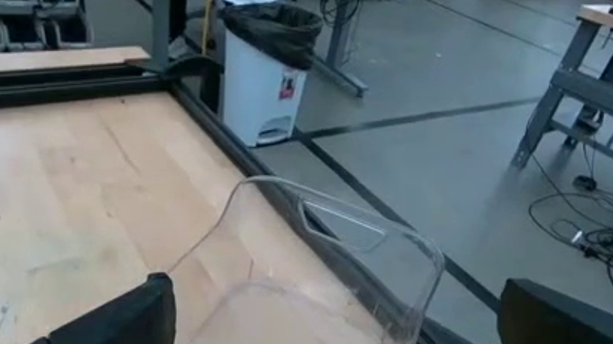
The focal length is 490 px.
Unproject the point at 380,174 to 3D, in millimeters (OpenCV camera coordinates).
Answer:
(345, 14, 2288)

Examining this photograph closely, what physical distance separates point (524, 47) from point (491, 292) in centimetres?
355.0

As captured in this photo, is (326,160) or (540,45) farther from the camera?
(540,45)

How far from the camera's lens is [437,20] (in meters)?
4.900

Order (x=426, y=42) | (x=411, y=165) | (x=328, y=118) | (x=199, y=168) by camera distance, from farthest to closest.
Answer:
(x=426, y=42) → (x=328, y=118) → (x=411, y=165) → (x=199, y=168)

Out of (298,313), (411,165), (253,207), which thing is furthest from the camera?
(411,165)

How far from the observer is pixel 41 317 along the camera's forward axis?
1.195 ft

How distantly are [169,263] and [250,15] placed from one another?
180.9 centimetres

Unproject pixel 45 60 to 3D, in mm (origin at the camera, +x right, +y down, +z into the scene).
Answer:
(-397, -169, 729)

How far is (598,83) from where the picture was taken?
229.0 centimetres

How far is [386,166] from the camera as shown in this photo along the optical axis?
236.6 cm

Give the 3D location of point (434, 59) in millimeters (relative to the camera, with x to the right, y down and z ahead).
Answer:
(1002, -881, 3912)

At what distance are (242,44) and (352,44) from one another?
5.393ft

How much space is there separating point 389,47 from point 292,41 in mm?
2094

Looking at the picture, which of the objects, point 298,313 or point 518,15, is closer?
point 298,313

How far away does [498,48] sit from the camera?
4.447 metres

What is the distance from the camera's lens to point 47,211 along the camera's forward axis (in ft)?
1.538

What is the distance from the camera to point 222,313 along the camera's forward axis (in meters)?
0.403

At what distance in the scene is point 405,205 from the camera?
2109 mm

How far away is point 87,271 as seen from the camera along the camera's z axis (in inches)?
16.25

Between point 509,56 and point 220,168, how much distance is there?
427.0cm

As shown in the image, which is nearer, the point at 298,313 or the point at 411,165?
the point at 298,313

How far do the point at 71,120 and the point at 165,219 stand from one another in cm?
23.5
